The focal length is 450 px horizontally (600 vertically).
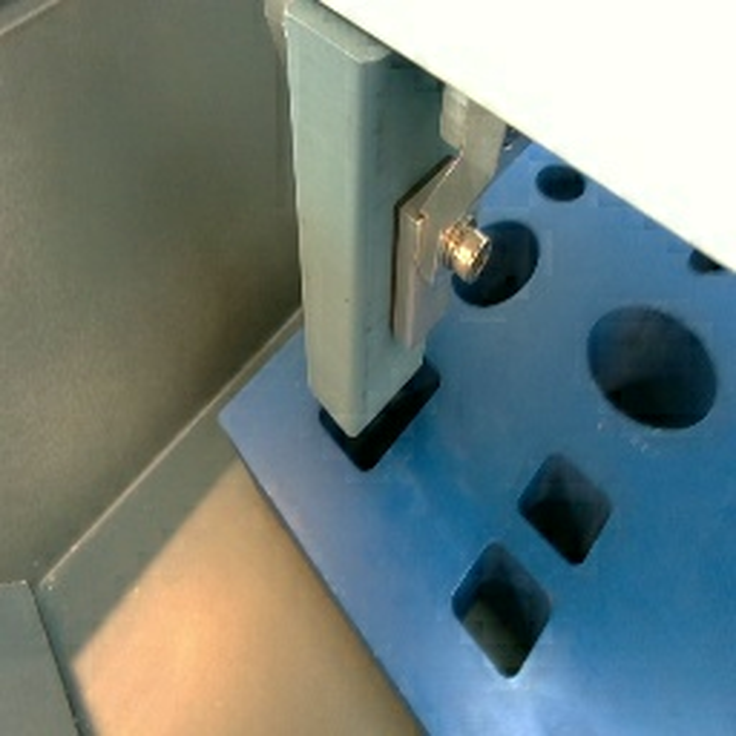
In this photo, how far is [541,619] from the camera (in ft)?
0.463

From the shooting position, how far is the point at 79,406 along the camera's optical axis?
0.202 metres

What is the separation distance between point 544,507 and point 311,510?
0.288ft

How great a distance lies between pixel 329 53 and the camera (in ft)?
0.282

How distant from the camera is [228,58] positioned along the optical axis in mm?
208

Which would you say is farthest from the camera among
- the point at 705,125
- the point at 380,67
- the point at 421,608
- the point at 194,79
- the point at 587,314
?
the point at 194,79

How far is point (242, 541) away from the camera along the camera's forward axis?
0.673 feet

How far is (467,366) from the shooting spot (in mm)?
171

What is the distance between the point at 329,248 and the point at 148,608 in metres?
0.158

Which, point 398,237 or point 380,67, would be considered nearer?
point 380,67

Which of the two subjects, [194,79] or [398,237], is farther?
[194,79]

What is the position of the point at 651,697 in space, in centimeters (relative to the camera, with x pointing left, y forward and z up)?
(-7.7, 11.7, -6.5)

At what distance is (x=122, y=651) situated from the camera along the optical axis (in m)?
0.190

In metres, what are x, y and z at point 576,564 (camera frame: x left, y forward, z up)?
(-0.066, 0.134, -0.045)

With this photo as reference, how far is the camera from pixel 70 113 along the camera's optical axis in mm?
175

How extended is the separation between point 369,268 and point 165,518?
16.0cm

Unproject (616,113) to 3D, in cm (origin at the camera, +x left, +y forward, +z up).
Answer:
(-3.3, 5.7, 2.5)

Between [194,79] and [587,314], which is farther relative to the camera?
[194,79]

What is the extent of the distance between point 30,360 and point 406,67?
0.182 m

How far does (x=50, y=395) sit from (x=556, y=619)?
8.16 inches

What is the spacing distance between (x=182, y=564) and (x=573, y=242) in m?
0.205

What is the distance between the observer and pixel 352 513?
0.152 meters

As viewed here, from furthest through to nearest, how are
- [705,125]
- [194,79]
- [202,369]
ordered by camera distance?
[202,369]
[194,79]
[705,125]
